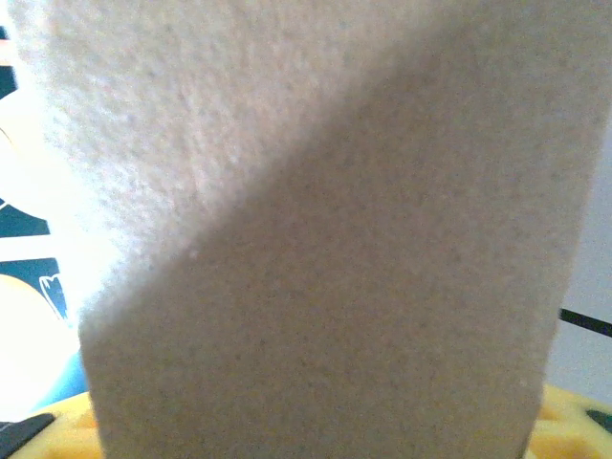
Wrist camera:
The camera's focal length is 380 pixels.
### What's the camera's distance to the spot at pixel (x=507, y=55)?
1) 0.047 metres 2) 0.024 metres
1

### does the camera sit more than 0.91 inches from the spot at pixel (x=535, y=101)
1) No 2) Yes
2

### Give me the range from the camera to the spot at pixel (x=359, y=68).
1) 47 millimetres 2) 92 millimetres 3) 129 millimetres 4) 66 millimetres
1

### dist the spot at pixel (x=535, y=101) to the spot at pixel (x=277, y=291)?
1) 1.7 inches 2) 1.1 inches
1

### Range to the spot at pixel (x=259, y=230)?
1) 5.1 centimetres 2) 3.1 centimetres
1

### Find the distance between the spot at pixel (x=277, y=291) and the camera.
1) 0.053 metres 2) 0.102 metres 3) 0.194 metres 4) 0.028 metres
1

